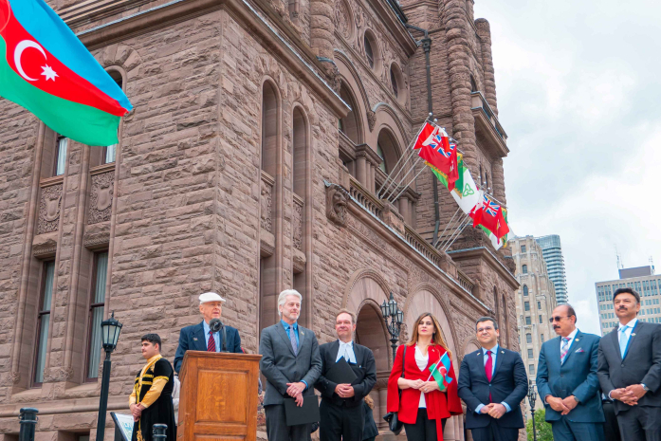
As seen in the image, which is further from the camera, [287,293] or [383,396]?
[383,396]

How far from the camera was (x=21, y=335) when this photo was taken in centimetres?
1466

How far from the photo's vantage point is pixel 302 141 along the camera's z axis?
17731mm

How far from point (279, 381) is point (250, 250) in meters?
7.08

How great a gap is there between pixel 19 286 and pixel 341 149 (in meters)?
11.8

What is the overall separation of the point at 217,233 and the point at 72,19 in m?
6.76

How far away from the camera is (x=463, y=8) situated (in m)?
33.9

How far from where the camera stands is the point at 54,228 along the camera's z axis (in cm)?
1534

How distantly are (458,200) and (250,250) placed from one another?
11.3 metres

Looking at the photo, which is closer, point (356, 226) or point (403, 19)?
point (356, 226)

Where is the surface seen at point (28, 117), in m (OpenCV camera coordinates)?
(-6.65, -2.28, 16.35)

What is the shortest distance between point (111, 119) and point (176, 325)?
5068 mm

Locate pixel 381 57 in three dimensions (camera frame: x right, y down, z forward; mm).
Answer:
(1981, -6329, 29381)

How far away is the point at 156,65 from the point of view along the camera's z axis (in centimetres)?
1524

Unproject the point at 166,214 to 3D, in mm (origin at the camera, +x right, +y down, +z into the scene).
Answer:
(-3058, -106, 13925)

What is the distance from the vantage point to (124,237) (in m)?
14.2

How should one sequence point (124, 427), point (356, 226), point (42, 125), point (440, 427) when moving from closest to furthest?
point (440, 427) → point (124, 427) → point (42, 125) → point (356, 226)

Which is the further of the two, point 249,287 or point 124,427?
point 249,287

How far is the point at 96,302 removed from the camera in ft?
48.0

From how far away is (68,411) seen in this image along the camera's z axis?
13.4 metres

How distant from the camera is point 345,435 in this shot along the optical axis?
7943mm

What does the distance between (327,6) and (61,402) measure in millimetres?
12407

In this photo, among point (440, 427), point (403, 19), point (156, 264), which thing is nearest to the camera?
point (440, 427)
